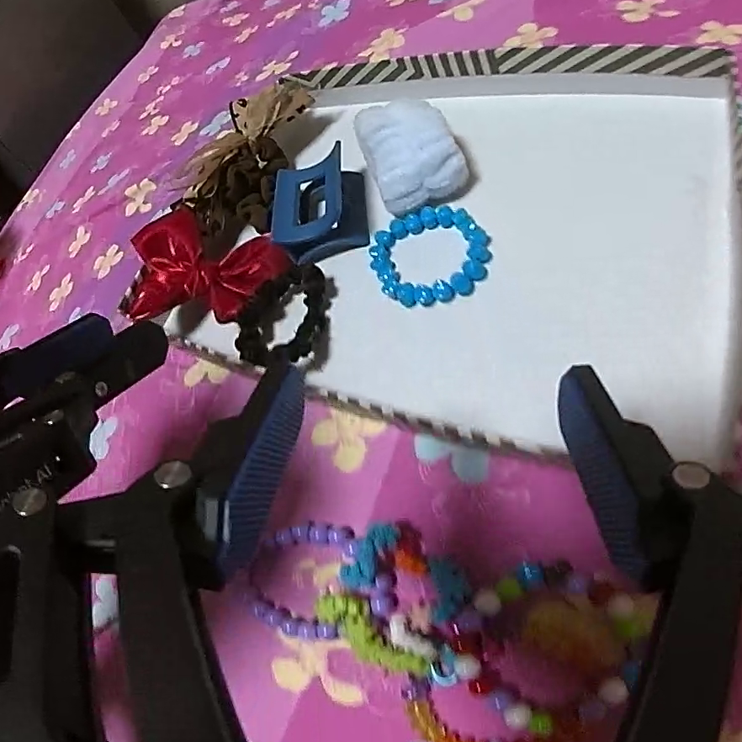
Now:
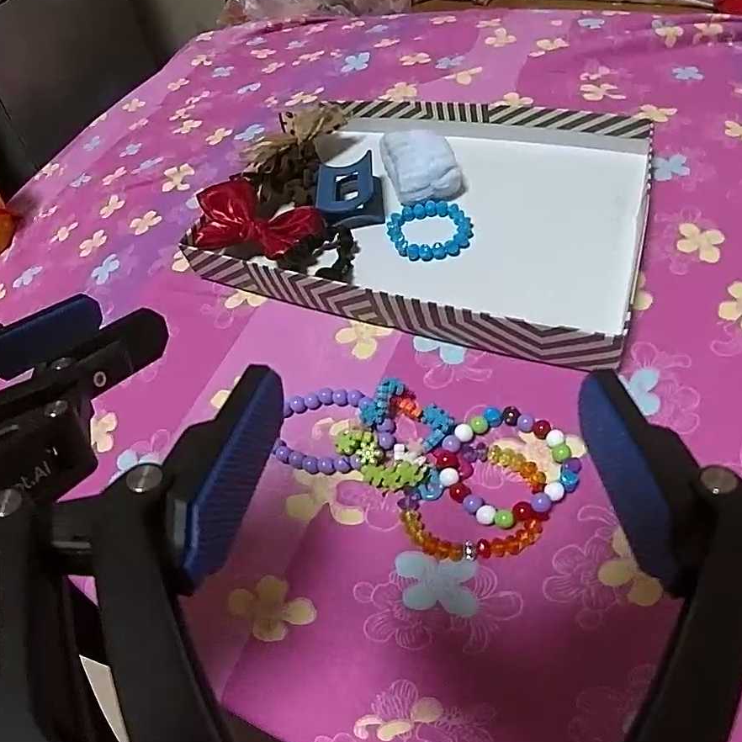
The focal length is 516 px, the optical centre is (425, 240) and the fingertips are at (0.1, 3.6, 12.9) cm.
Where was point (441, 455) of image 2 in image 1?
[456, 634]
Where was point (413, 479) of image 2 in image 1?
[419, 669]
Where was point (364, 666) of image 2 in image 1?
out of view
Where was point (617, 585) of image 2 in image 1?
out of view
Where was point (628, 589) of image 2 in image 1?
out of view
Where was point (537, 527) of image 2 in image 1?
[587, 733]
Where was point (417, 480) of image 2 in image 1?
[425, 669]
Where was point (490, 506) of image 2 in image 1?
[524, 705]
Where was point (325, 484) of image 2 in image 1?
[315, 650]
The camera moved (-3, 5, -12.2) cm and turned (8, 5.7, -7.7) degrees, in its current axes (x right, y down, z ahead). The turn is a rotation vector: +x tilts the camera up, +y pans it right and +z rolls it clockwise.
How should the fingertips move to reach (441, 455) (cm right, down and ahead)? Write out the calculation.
Same point in image 1: (456, 634)
Lens distortion: too large to triangulate
Depth ≈ 24.1 cm
Right of the camera ≈ 0.8 cm
Down from the camera ≈ 10.7 cm
From the fingertips = (right, down, depth) − fingertips = (0.8, 10.7, 24.1) − (0.1, 3.6, 12.9) = (0.7, 7.1, 11.2) cm
Would the fingertips close on that exact spot? no
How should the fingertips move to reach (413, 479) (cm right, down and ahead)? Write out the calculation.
Same point in image 1: (419, 669)
Lens distortion: too large to triangulate
Depth ≈ 23.3 cm
Right of the camera ≈ -0.6 cm
Down from the camera ≈ 11.7 cm
From the fingertips = (right, down, depth) − fingertips = (-0.6, 11.7, 23.3) − (0.1, 3.6, 12.9) = (-0.7, 8.1, 10.4) cm
Would the fingertips close on that exact spot? no
